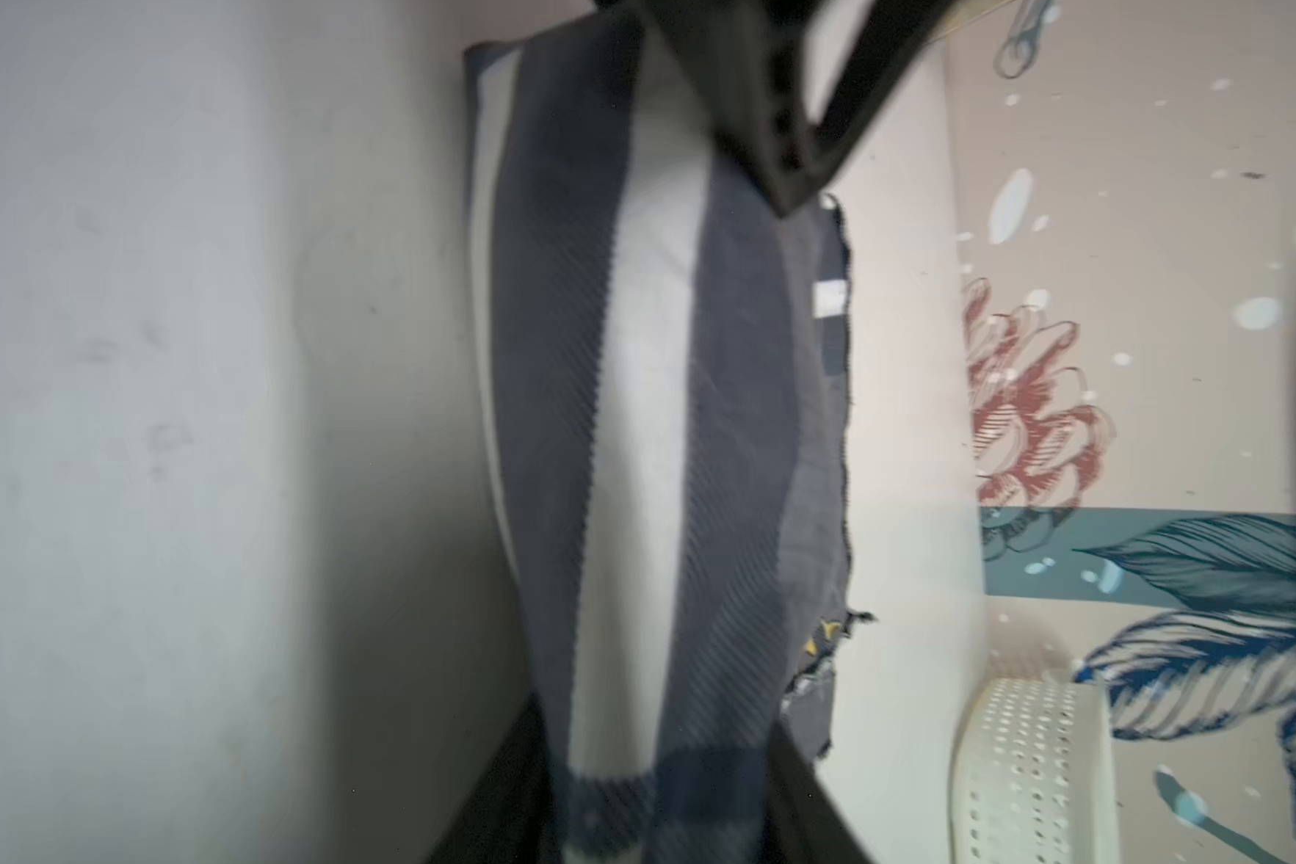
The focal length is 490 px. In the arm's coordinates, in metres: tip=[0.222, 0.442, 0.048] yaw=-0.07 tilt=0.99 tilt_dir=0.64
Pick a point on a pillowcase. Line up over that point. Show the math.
Pillowcase: pixel (646, 387)
Going straight down, the gripper lands at: (539, 670)
Gap right in the image: about -0.026 m (measured in the arm's xy plane; from this camera angle, the point appears right of the landing spot)
Gap up in the image: about 0.052 m
Image right, in the arm's axes = (cos(yaw), sin(yaw)) = (cos(-0.07), sin(-0.07)) = (0.998, -0.070)
Image up, in the arm's axes = (-sin(yaw), cos(yaw)) = (0.070, 0.998)
Move = gap right * image right + gap up * image up = -0.026 * (0.998, -0.070) + 0.052 * (0.070, 0.998) = (-0.022, 0.054) m
Target = tip + move = (0.222, 0.442) + (-0.022, 0.054) = (0.200, 0.496) m
Distance to move = sqrt((-0.022)^2 + 0.054^2) = 0.058 m
Already lined up (within 0.02 m)? 0.058 >= 0.02, so no
